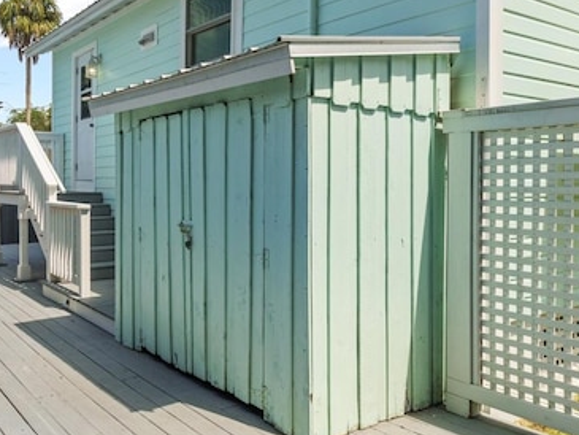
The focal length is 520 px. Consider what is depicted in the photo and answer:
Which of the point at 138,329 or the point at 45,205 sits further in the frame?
the point at 45,205

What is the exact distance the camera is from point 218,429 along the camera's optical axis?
2805 millimetres

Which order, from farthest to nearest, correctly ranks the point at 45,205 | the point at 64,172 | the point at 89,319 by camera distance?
1. the point at 64,172
2. the point at 45,205
3. the point at 89,319

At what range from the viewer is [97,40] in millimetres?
7750

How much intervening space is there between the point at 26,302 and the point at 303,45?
4.60 meters

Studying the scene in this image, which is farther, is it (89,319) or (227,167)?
(89,319)

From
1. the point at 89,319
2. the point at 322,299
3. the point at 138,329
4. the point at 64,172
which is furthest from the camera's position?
the point at 64,172

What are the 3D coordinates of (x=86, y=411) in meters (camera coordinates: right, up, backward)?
(-1.18, -1.12, -2.92)

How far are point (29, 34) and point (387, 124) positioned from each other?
769 inches

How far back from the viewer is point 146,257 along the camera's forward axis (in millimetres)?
3841

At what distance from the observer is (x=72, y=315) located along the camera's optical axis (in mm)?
5040

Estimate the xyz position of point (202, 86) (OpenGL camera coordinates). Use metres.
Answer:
(-0.54, 0.80, -3.09)

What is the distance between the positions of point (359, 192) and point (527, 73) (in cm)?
159

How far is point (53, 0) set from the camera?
19178 mm

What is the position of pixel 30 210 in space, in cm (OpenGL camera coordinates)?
(-329, 9, -622)

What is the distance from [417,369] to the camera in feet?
10.5

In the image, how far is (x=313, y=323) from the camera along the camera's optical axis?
2.66 meters

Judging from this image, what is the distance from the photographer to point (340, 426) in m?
2.79

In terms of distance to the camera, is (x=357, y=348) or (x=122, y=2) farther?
(x=122, y=2)

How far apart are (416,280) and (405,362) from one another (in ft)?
1.54

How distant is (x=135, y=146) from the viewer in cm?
390

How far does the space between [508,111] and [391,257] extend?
998 millimetres

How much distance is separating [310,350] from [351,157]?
39.5 inches
